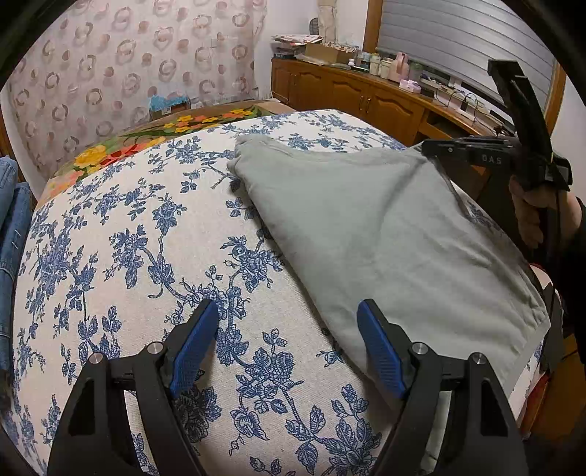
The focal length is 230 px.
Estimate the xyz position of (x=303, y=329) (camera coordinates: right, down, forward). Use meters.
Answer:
(0.009, 0.045, 0.119)

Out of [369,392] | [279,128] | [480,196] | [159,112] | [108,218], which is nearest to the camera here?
[369,392]

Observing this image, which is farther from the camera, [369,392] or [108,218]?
[108,218]

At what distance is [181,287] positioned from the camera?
0.417ft

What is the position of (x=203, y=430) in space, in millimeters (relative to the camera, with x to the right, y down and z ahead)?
(-42, 90, 79)

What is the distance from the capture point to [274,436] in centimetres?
8.1

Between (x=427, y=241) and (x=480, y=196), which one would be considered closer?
(x=427, y=241)

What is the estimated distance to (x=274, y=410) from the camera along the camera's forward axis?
0.090 meters

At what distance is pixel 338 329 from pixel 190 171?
192 mm

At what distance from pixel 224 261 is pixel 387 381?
0.115m

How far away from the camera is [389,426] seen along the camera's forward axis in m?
0.084

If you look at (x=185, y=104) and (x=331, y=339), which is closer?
(x=331, y=339)

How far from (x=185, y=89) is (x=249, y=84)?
1.872 feet

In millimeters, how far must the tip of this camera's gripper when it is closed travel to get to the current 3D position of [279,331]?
18

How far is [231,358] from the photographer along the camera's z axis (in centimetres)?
10.5

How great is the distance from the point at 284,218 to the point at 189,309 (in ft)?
0.269

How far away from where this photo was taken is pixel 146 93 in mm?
1189

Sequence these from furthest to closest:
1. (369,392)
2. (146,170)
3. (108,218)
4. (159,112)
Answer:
(159,112)
(146,170)
(108,218)
(369,392)

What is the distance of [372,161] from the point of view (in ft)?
0.685

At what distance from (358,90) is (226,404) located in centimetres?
151.1

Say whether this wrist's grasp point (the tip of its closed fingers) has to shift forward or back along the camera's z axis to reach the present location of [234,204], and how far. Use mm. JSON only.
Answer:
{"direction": "forward", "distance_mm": 44}

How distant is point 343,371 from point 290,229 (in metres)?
0.090

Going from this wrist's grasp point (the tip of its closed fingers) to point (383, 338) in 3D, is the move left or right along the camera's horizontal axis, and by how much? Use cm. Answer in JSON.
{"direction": "right", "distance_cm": 3.9}

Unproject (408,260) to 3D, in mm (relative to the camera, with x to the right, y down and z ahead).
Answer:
(84, 9, 143)

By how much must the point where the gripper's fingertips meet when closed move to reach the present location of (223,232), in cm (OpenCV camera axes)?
(-4.5, -4.5, 2.5)

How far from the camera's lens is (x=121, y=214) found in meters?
0.161

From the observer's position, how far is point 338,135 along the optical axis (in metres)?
0.273
